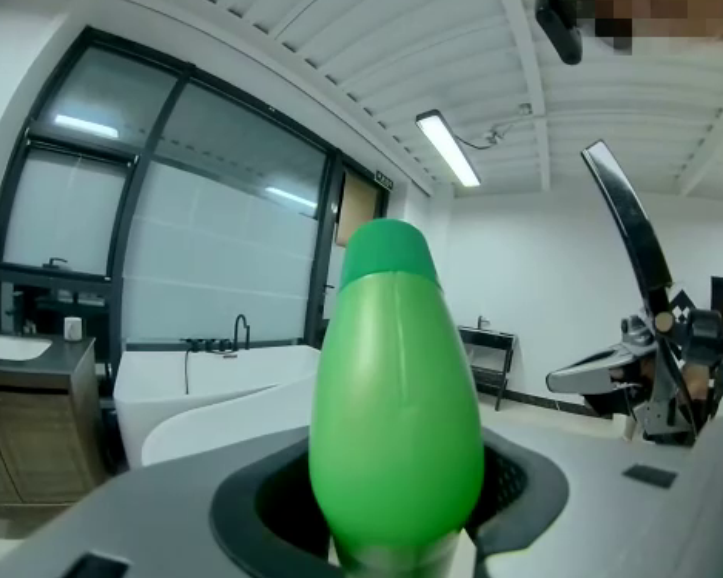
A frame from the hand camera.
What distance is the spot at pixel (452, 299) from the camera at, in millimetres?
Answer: 2893mm, roughly.
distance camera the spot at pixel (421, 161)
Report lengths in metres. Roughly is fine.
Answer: 2.59m or so.
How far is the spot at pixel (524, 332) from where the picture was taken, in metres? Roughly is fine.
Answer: It's about 2.28m away.
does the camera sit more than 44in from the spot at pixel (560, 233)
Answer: yes
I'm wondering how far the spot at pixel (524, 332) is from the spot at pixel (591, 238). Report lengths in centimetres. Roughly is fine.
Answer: Best guess: 133cm.
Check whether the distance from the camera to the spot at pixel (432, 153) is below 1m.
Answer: no
